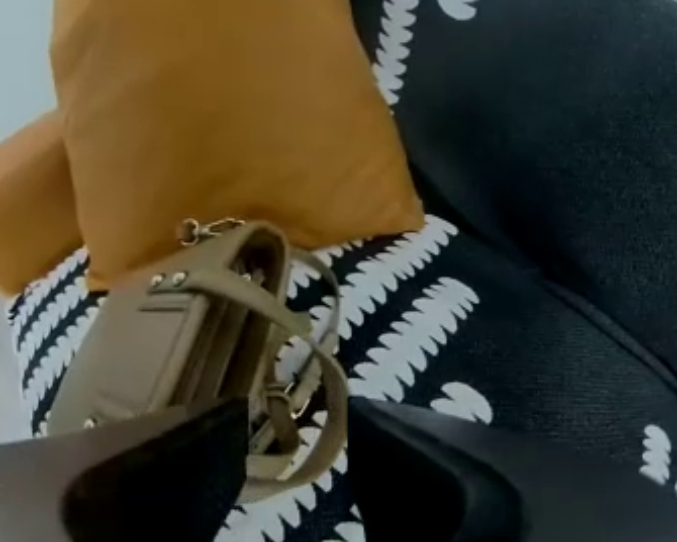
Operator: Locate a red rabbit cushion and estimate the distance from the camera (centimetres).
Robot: I can't answer that: there isn't a red rabbit cushion in the photo.
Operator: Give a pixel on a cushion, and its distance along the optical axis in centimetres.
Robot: (211, 53), 21.4 centimeters
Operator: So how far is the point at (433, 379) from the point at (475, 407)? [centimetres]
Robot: About 4.2 centimeters.
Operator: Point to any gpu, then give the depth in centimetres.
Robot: I can't find the gpu in this picture.
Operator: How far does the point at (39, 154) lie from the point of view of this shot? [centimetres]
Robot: Roughly 27.0 centimeters from the viewpoint.
